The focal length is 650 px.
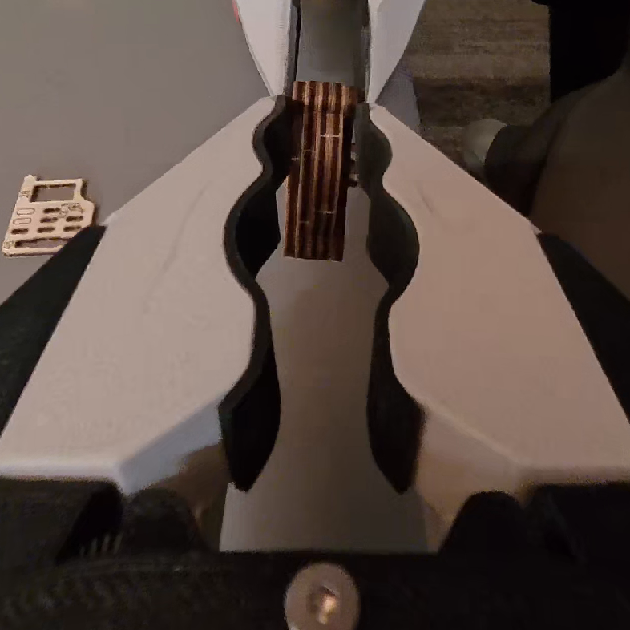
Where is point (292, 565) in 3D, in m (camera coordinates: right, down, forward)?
(-0.001, 0.019, 0.059)

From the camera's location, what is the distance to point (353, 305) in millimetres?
219

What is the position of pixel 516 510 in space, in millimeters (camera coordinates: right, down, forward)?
(19, 17, 65)

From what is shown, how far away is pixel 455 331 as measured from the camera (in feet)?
0.264

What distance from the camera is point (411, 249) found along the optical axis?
94 millimetres

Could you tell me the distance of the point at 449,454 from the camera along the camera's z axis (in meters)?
0.073

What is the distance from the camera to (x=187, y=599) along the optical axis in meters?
0.057

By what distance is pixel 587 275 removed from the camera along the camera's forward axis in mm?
87

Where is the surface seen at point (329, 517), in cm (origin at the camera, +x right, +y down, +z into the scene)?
(0.5, 4.9, 18.7)

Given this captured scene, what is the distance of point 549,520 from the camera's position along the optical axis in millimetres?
67

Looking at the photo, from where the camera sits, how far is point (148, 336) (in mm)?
81

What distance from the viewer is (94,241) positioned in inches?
3.68
